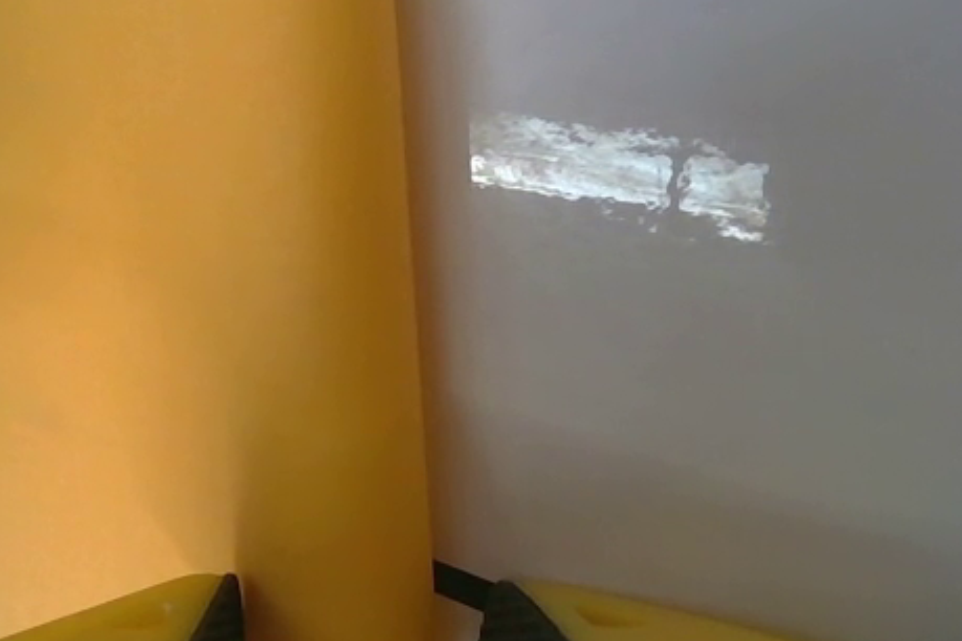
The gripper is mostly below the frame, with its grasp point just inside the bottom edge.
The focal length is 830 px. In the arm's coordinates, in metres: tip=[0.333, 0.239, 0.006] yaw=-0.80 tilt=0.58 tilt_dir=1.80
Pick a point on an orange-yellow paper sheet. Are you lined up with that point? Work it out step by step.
Orange-yellow paper sheet: pixel (143, 57)
Where the gripper would land: (378, 613)
Offset right in the picture ≈ -0.026 m
Offset up in the picture ≈ 0.063 m
Picture right, in the arm's axes = (cos(yaw), sin(yaw)) = (cos(-0.80), sin(-0.80)) = (0.697, -0.717)
Picture up, in the arm's axes = (-sin(yaw), cos(yaw)) = (0.717, 0.697)
Move = offset right * picture right + offset up * picture up = -0.026 * (0.697, -0.717) + 0.063 * (0.717, 0.697) = (0.027, 0.063) m
Goal = tip + move = (0.333, 0.239) + (0.027, 0.063) = (0.360, 0.302) m
Distance to move = sqrt(0.027^2 + 0.063^2) = 0.069 m
Lined up (within 0.02 m)? 0.069 >= 0.02, so no
